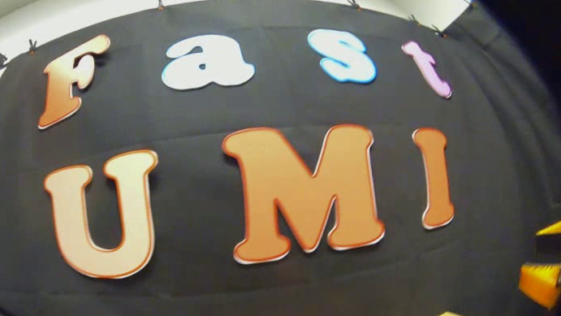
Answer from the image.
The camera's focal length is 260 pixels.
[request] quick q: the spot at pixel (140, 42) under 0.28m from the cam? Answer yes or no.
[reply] No.
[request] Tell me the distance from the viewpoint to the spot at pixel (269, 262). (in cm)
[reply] 52.8cm.
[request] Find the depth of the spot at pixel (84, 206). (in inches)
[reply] 18.1in.
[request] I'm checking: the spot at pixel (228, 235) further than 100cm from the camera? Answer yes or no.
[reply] No.
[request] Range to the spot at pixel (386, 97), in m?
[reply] 0.722m.
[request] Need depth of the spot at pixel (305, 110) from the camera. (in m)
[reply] 0.637m.
